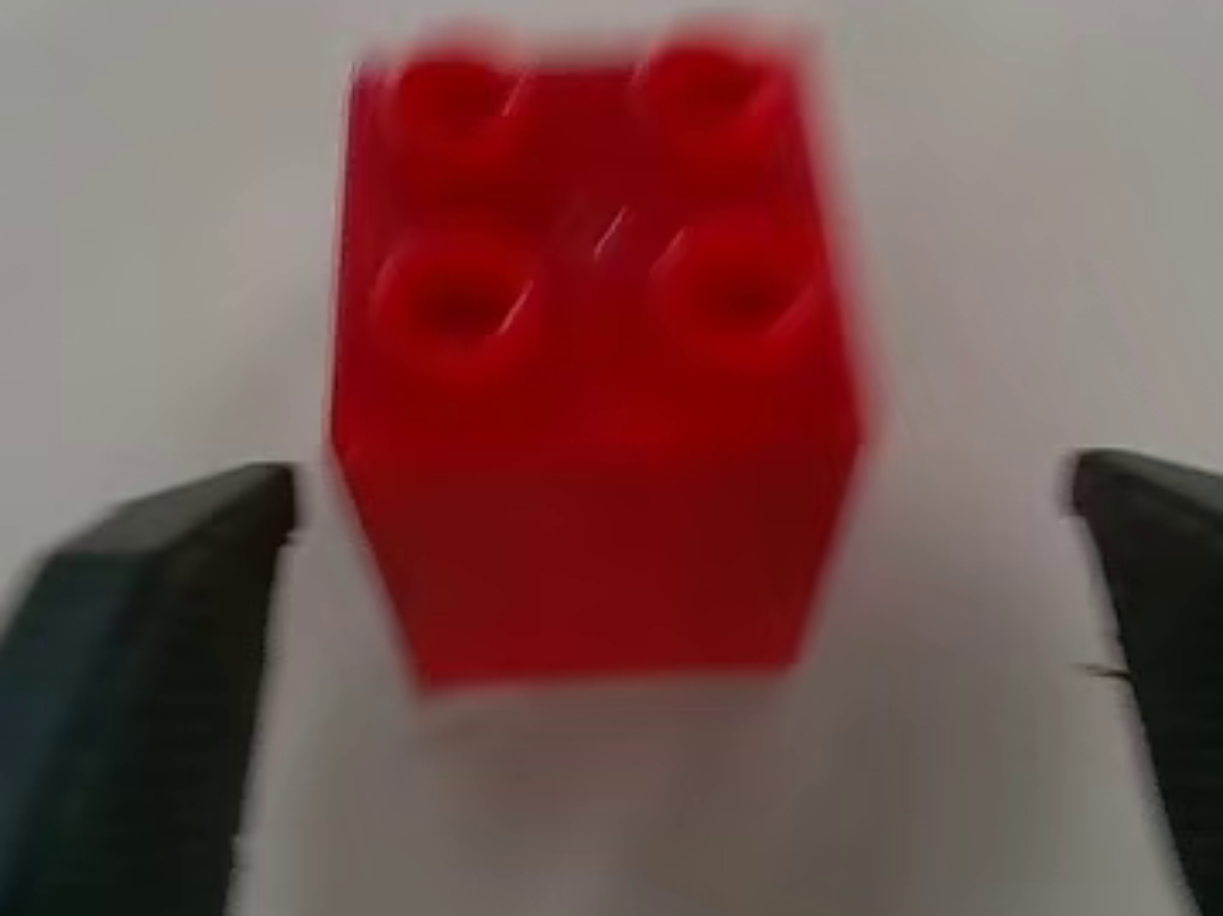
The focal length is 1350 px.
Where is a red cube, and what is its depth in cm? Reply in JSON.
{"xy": [596, 374], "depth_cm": 9.3}
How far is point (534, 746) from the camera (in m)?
0.114
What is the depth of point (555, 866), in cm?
10.7
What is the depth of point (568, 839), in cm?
10.9
